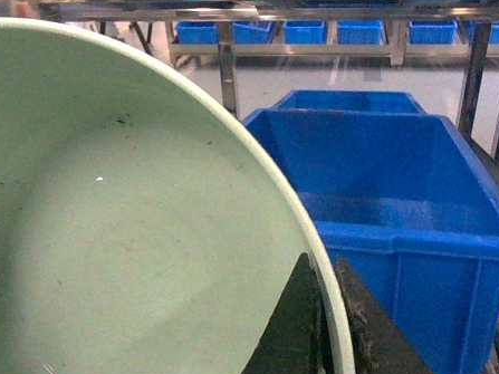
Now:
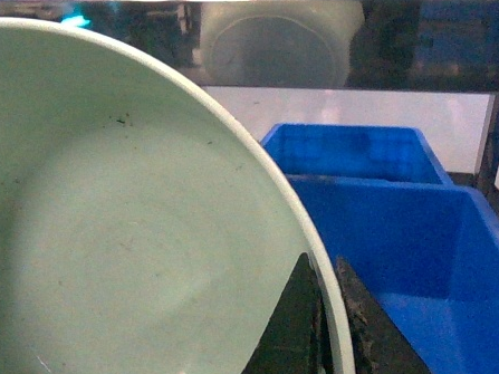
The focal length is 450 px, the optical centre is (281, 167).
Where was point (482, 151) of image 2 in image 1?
[460, 108]
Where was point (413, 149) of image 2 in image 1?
[405, 106]
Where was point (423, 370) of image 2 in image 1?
on the gripper
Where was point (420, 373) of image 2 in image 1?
on the gripper
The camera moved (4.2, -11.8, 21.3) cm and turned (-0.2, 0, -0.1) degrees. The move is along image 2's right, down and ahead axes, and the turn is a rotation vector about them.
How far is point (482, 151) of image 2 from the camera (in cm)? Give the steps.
In image 1: (460, 108)
Lens distortion: small
Without the rotation = (460, 108) rotated by (0.2, 0, 0.1) degrees = (460, 107)
Disparity in y = 107 - 151 = -44 px
Pixels from centre = 107 - 167 = -60 px
Depth = (focal length * move down - pixels from centre * move ahead) / disparity = (450 * (-11.8) - (-60) * 21.3) / (-44) = (-5310 - (-1278)) / (-44) = -4032 / (-44) = 91.6 cm
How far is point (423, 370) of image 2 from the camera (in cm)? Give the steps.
In image 1: it moves with the camera, so can't triangulate
Depth ~ 6.8 cm
